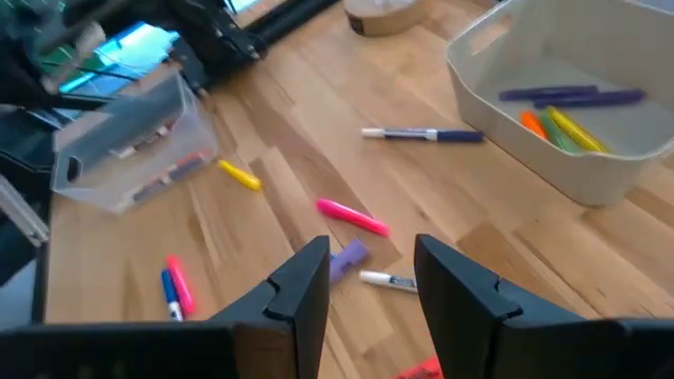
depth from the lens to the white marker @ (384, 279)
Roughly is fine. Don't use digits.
Thirty centimetres
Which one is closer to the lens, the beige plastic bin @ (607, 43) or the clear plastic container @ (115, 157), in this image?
The beige plastic bin
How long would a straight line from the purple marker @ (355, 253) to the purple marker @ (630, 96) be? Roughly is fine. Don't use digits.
Thirty centimetres
